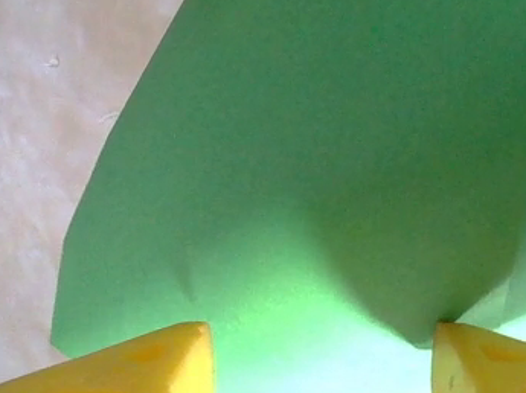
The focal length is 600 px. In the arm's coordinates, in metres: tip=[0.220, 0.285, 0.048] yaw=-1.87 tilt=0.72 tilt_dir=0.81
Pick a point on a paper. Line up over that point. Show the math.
Paper: at (328, 177)
Going straight down, the gripper lands at: (418, 289)
Offset right in the picture ~ -0.022 m
Offset up in the picture ~ 0.019 m
Picture right, in the arm's axes = (cos(yaw), sin(yaw)) = (cos(-1.87), sin(-1.87)) = (-0.295, -0.956)
Picture up, in the arm's axes = (-sin(yaw), cos(yaw)) = (0.956, -0.295)
Move = offset right * picture right + offset up * picture up = -0.022 * (-0.295, -0.956) + 0.019 * (0.956, -0.295) = (0.025, 0.015) m
Goal = tip + move = (0.220, 0.285) + (0.025, 0.015) = (0.245, 0.300) m
Length of the move = sqrt(0.025**2 + 0.015**2) = 0.029 m
Lined up before moving (within 0.02 m)? 0.029 >= 0.02, so no
